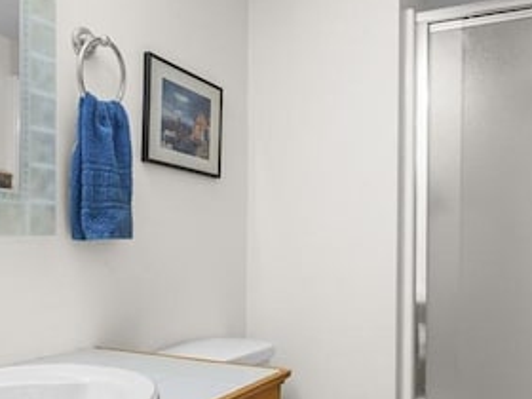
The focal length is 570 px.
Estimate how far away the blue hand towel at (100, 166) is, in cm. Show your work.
Edges: (101, 99), (100, 241)
Actual span ≈ 36.3 cm
Span in pixels = √((101 − 100)² + (241 − 99)²) = 142 px
Depth = focal length × actual span ÷ span in pixels = 570 × 36.3 ÷ 142 = 145.7 cm
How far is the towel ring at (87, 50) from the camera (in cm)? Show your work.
Edges: (78, 28), (122, 101)
Actual span ≈ 22.6 cm
Span in pixels = √((122 − 78)² + (101 − 28)²) = 85 px
Depth = focal length × actual span ÷ span in pixels = 570 × 22.6 ÷ 85 = 151.6 cm
